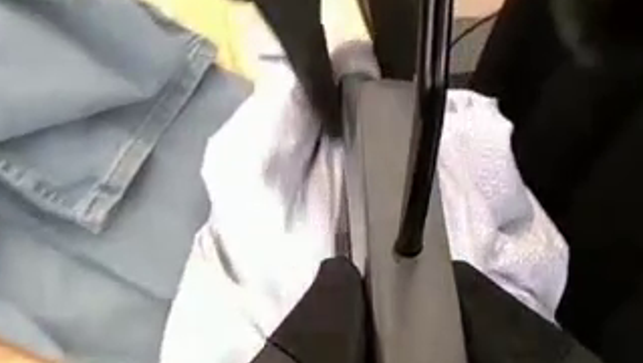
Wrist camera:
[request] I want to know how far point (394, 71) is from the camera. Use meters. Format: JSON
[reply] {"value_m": 0.283}
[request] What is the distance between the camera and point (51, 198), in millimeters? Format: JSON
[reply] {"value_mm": 457}
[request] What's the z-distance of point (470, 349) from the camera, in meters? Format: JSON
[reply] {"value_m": 0.079}
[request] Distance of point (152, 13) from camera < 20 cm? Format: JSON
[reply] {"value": false}
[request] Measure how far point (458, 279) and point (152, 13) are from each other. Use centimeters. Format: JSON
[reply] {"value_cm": 48.2}
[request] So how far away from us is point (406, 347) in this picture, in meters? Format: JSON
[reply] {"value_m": 0.080}
